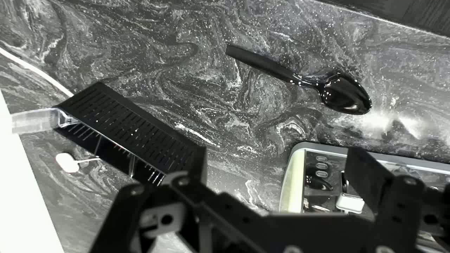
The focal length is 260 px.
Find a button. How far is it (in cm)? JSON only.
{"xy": [322, 174], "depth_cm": 39.5}
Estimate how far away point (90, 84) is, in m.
0.53
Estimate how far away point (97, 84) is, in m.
0.51
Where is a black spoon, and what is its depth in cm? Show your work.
Location: (344, 96)
Edges: (226, 52), (371, 102)
Size in pixels = sqrt((371 - 226)^2 + (102 - 52)^2) = 153 px
True size: about 23.1 cm
Depth = focal length * true size / size in pixels = 260 * 23.1 / 153 = 39.3 cm
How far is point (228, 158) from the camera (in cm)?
53.6
